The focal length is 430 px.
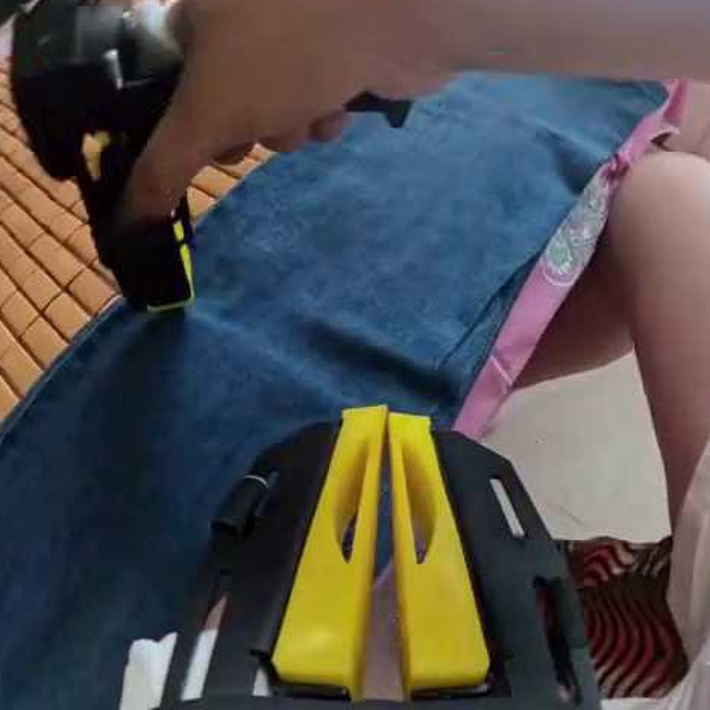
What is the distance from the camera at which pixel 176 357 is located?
265 mm

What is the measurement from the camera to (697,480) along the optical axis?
0.225 m

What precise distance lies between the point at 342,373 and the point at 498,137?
282 mm

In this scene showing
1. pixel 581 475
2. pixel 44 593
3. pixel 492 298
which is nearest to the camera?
pixel 44 593

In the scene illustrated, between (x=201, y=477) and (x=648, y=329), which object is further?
(x=648, y=329)

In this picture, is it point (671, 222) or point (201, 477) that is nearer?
point (201, 477)

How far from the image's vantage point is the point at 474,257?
30.6 centimetres

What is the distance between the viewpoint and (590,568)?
33.3 cm

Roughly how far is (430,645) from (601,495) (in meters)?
1.137

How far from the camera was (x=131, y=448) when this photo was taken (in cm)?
23.7

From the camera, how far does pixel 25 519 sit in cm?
21.5

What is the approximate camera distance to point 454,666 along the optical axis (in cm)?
5.4

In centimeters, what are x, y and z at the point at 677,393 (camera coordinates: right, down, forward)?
(25.2, 2.4, 27.4)

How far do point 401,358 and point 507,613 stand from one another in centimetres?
21.0

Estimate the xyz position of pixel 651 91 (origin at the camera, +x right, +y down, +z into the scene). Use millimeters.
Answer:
(395, -384, 445)

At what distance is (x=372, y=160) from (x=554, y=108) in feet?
0.775

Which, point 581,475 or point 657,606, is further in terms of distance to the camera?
point 581,475

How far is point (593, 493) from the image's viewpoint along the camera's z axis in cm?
95.4

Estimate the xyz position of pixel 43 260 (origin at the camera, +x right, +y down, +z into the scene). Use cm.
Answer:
(-27.8, -9.1, 32.4)

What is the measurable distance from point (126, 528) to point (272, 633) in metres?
0.203

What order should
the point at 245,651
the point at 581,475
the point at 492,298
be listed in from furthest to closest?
the point at 581,475 > the point at 492,298 > the point at 245,651

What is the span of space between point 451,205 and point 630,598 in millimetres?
353

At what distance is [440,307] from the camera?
28.6 cm
